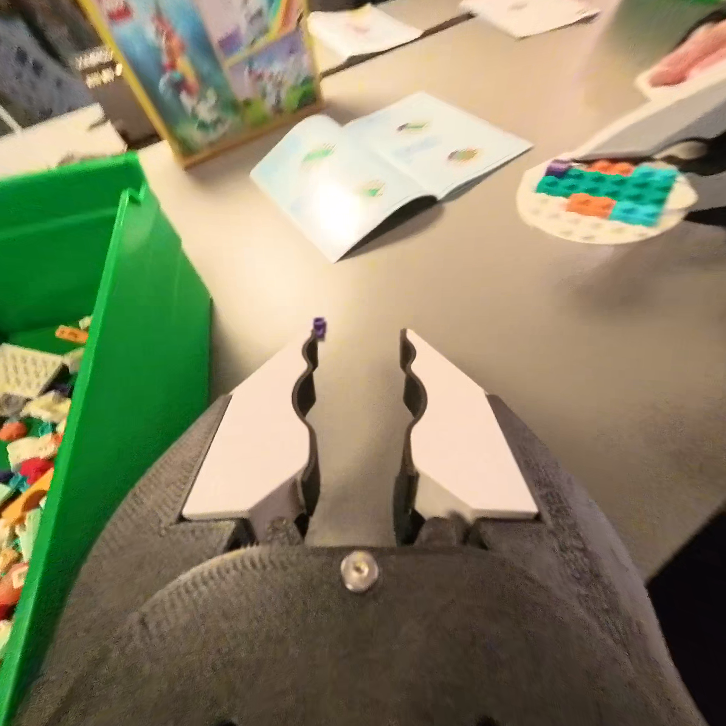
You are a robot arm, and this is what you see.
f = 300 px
Q1. How far would I have to move to get from pixel (701, 353) to pixel (238, 16) in a straight line?
A: 23cm
B: 16cm
C: 46cm
D: 33cm
A1. C

Q2. Of pixel (230, 239) and pixel (723, 373), which sits deeper in the scene?
A: pixel (723, 373)
B: pixel (230, 239)
A2. B

Q3. Pixel (238, 16) or pixel (622, 212): which one is farther away from the camera?
A: pixel (622, 212)
B: pixel (238, 16)
A3. B

Q4. What's the z-distance of pixel (244, 539) from the camera?
A: 21cm
B: 6cm
C: 11cm
A4. B

Q5. How far do you reckon pixel (622, 212) is from pixel (723, 373)?
A: 9cm
B: 26cm
C: 15cm
D: 45cm
A5. C

Q6. Pixel (701, 353) is how far from the camera?
A: 19cm
B: 9cm
C: 87cm
D: 41cm
A6. A

